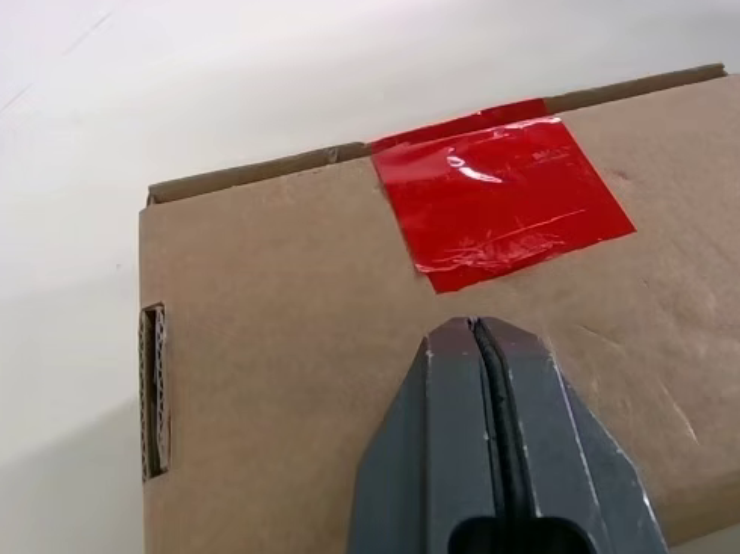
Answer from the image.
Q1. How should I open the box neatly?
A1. Slit or peel the tape first

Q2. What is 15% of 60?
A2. It's 9

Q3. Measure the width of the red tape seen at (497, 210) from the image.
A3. 4.3 cm

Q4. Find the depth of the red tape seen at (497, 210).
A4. 12.2 cm

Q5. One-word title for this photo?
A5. Packaging

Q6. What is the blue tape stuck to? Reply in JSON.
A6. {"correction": "the tape is red, not blue", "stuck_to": "cardboard box"}

